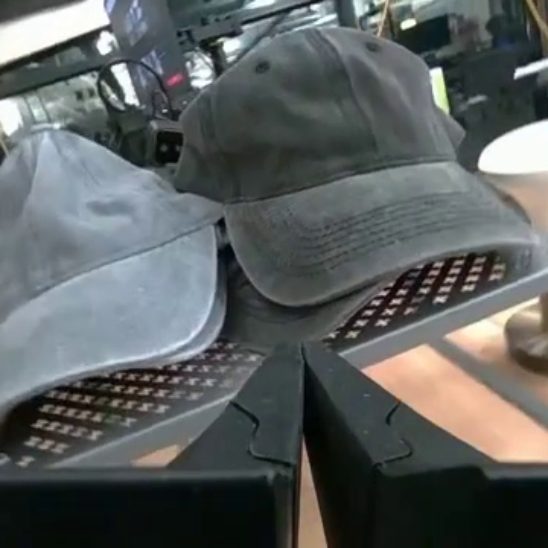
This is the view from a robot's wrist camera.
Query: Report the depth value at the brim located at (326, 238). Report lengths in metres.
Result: 0.245 m
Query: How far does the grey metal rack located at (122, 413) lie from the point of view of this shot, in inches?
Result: 9.2 in
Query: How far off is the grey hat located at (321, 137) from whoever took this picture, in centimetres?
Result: 26.4 cm
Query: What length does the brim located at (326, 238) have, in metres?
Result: 0.138 m
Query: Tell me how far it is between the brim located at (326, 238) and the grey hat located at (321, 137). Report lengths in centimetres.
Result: 5.9 cm
